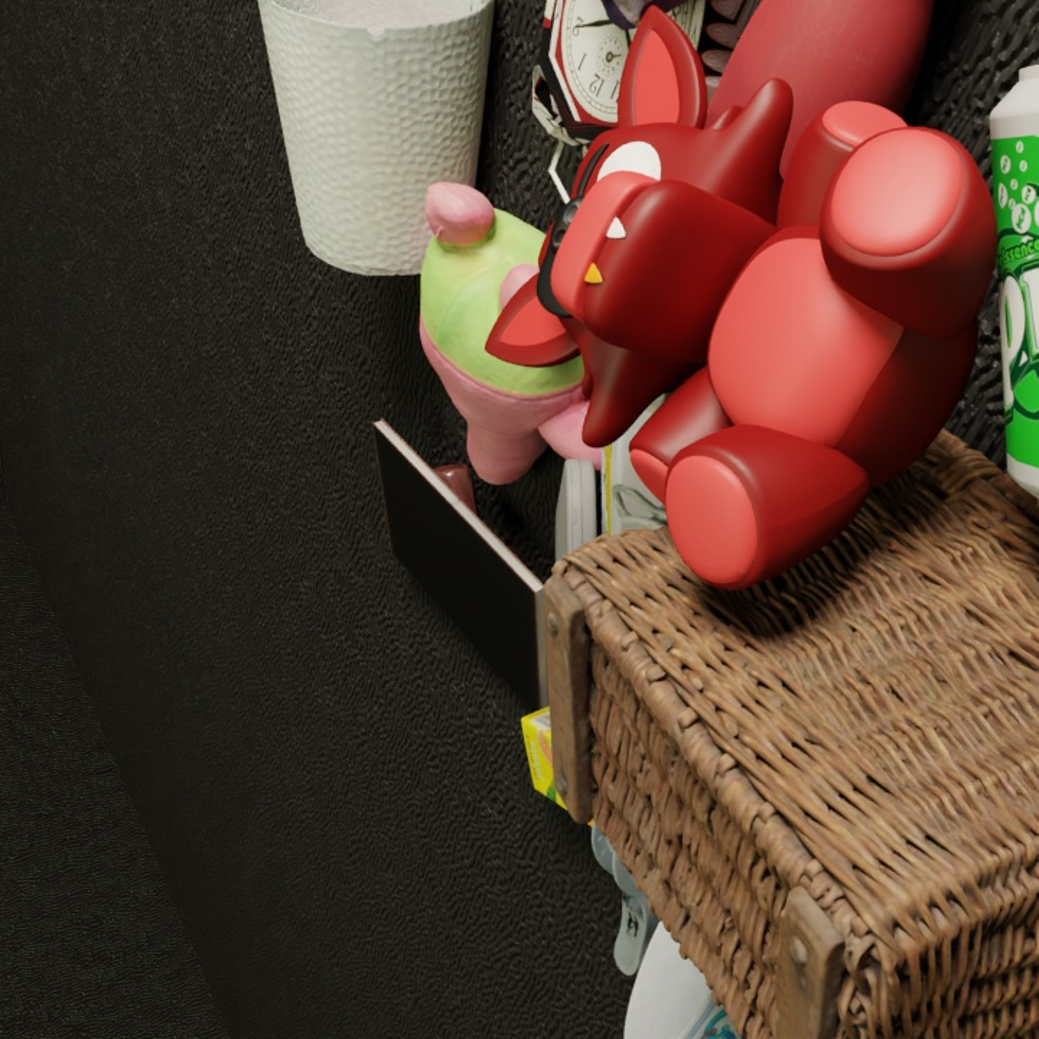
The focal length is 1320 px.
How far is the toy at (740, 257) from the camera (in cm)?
47.1
